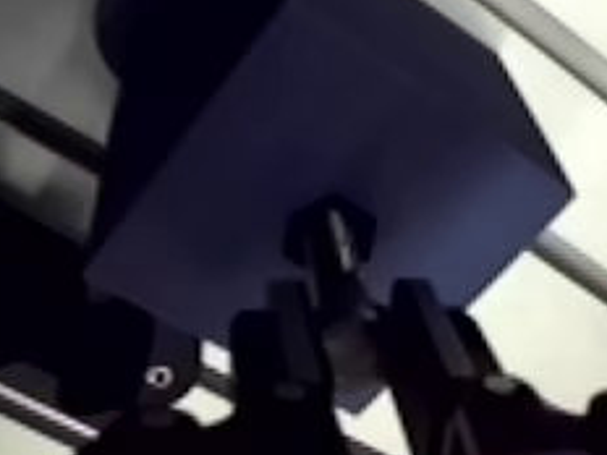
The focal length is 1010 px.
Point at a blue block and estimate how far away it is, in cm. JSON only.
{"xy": [310, 92], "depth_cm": 18.5}
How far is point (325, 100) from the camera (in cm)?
18.6
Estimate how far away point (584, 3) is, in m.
0.24
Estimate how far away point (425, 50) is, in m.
0.21
